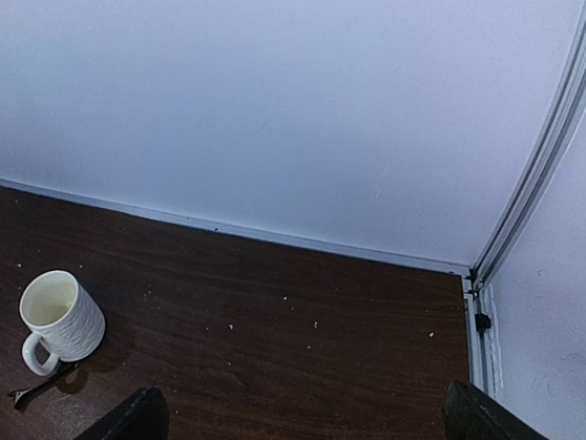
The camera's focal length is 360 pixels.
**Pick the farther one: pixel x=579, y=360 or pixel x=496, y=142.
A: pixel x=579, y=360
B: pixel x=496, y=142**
B

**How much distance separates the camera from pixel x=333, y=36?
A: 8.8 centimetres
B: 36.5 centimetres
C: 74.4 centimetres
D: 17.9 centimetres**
B

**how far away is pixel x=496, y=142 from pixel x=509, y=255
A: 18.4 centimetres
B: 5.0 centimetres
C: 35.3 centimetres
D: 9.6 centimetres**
A

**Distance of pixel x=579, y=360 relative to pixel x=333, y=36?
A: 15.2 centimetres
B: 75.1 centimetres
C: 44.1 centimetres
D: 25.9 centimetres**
C

